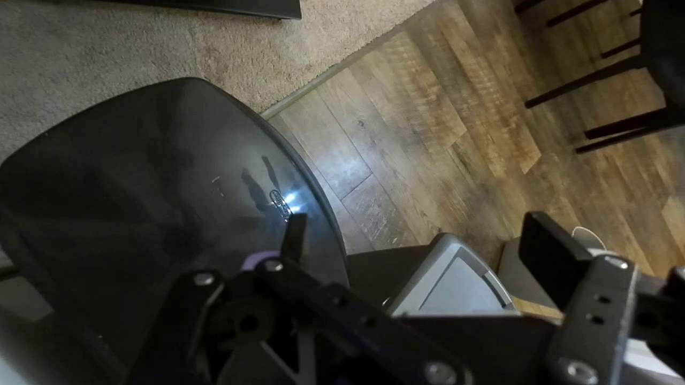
[INFO] distance from the spot at pixel (384, 117) to the spot at pixel (344, 153) (m): 0.20
[INFO] the spot at pixel (284, 295) distance from viewpoint (m): 0.10
[INFO] deeper object, the spot at pixel (471, 363) vs the spot at pixel (492, 24): spot at pixel (492, 24)
[INFO] distance from camera to the spot at pixel (384, 117) (m): 1.33
